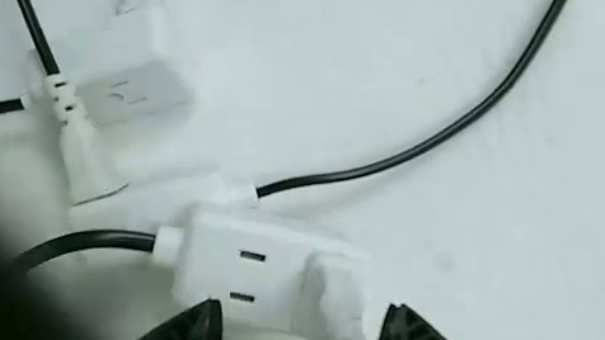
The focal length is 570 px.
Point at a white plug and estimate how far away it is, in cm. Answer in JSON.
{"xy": [280, 275], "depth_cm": 14.9}
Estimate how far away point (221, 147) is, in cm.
19.6
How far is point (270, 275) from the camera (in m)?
0.149
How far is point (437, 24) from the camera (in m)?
0.186
